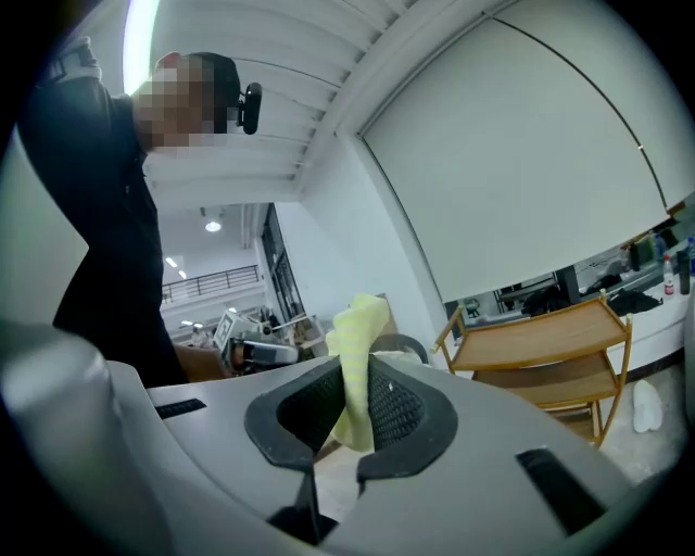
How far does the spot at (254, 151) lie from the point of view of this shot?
It's about 1.40 metres away.
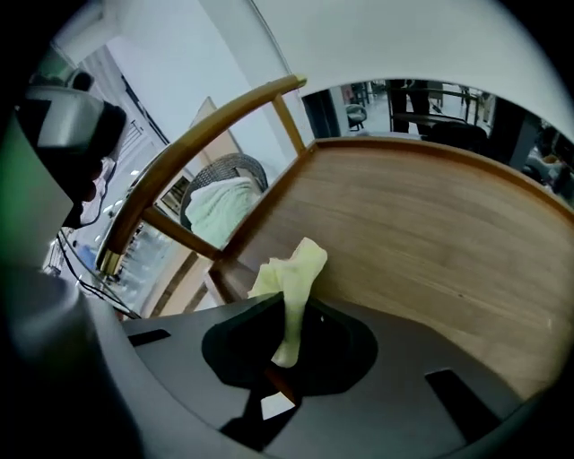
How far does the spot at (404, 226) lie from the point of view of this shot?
It's about 0.10 metres away.
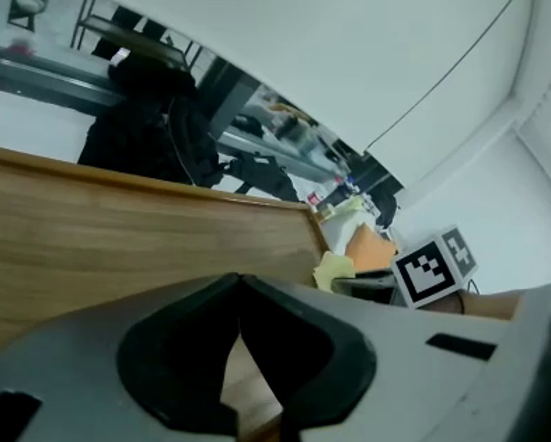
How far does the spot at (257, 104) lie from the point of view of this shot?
It's about 1.28 metres away.
